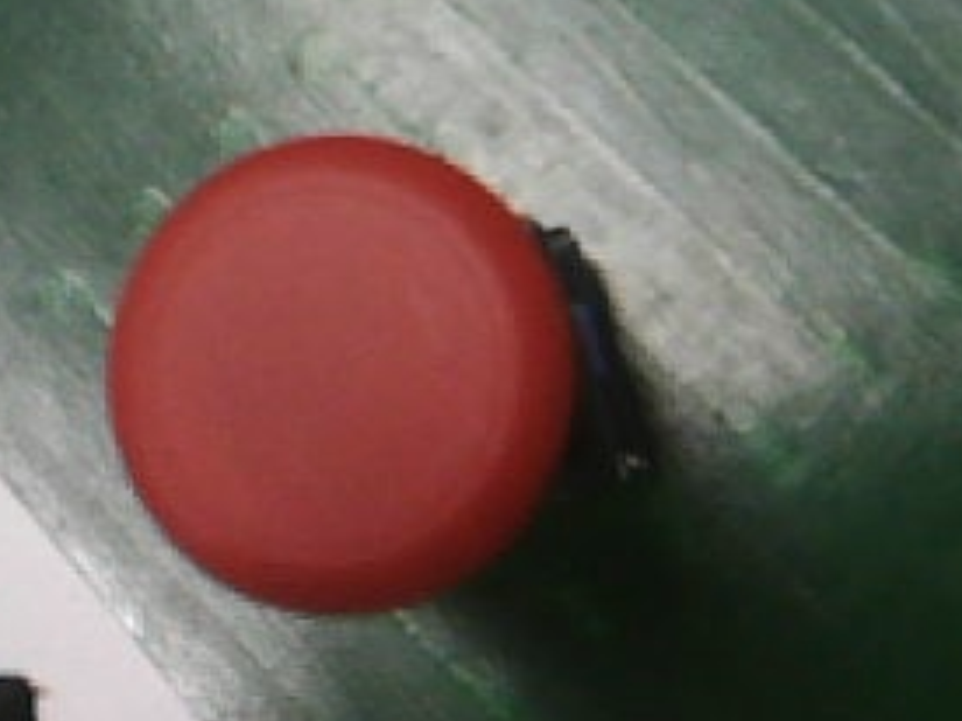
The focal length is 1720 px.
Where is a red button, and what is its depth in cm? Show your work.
Position in the image: (341, 344)
Edge pixels: (341, 138), (341, 610)
Size in the image = 610 - 138 = 472 px
True size ~ 3.6 cm
Distance from the camera = focal length * true size / size in the image = 1720 * 3.6 / 472 = 13.1 cm
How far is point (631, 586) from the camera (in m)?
0.208
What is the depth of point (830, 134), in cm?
21.0
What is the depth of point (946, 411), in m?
0.205
